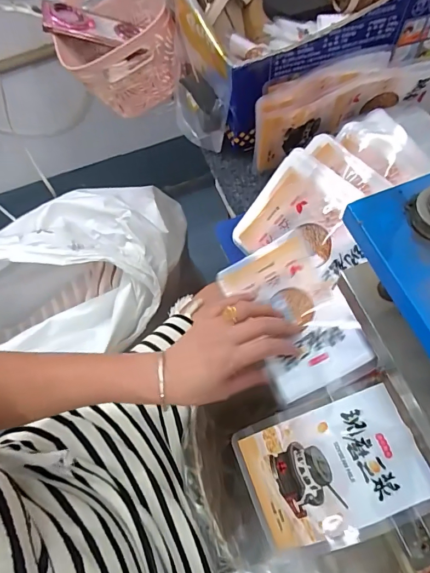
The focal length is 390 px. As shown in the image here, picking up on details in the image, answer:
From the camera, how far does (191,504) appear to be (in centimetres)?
45.3

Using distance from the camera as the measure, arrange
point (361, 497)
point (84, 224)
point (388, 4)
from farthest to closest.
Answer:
point (84, 224)
point (388, 4)
point (361, 497)

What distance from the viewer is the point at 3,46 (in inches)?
28.50

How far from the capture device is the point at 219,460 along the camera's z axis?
56.3 centimetres

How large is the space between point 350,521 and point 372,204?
0.812 ft

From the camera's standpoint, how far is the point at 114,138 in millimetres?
1120

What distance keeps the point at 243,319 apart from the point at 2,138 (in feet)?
3.114

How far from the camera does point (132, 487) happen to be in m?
0.447

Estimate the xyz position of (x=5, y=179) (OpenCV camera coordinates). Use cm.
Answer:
(-58.0, -29.6, 112.8)

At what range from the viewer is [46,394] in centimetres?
36.5

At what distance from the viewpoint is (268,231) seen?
1.443 feet

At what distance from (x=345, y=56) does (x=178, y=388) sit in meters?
0.424

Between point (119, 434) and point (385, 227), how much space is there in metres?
0.394

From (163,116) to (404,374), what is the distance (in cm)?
99.8

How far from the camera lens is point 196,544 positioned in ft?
1.468

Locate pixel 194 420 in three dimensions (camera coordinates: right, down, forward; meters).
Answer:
(-0.026, 0.170, 0.499)

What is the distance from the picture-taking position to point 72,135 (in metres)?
1.084

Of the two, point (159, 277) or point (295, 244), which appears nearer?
point (295, 244)

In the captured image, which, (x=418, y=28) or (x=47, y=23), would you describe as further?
(x=47, y=23)

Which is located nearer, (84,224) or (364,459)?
(364,459)

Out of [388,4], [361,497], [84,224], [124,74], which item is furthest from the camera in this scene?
[84,224]

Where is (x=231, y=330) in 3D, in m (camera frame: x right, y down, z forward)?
(0.016, 0.043, 0.379)
